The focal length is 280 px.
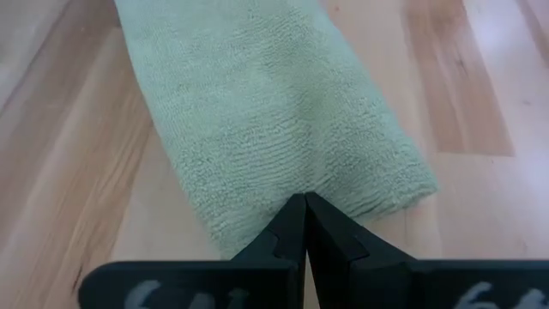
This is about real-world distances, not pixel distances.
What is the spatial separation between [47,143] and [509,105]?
0.225 meters

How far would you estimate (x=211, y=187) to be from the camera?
11.1 centimetres

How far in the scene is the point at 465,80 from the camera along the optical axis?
14.6 centimetres

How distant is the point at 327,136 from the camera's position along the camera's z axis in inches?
4.64

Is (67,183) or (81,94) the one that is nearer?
(67,183)

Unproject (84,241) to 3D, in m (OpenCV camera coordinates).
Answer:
(-0.076, 0.033, 0.108)

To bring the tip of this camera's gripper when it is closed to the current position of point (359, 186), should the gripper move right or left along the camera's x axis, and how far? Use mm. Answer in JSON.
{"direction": "right", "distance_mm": 23}

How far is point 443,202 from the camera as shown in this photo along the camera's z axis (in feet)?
0.385

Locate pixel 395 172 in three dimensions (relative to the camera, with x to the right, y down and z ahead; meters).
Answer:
(0.047, 0.006, 0.110)

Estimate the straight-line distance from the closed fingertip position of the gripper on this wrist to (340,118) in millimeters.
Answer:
41

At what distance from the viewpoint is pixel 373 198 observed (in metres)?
0.108

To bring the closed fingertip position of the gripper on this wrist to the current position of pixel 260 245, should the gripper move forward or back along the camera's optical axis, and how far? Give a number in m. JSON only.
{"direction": "back", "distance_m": 0.045}

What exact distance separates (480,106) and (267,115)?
0.109m

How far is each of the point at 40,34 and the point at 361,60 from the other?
18.1cm

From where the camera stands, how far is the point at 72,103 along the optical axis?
0.136 m

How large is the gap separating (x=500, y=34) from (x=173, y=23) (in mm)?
189

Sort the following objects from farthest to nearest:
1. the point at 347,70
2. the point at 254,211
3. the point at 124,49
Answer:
the point at 124,49 → the point at 347,70 → the point at 254,211

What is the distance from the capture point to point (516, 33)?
162 mm

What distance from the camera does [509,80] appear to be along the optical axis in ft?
0.482

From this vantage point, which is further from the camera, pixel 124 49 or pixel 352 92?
pixel 124 49

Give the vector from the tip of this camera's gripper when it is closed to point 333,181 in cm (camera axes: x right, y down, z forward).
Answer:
(1.2, -0.9, 0.2)

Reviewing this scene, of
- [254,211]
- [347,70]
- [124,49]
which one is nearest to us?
[254,211]

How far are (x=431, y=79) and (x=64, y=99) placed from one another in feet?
0.620

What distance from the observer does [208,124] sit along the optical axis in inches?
4.89

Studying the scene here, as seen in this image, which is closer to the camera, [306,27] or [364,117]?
[364,117]

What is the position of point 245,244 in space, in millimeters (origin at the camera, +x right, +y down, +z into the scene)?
(-12, 33, 104)

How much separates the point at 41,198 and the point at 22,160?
0.023 meters
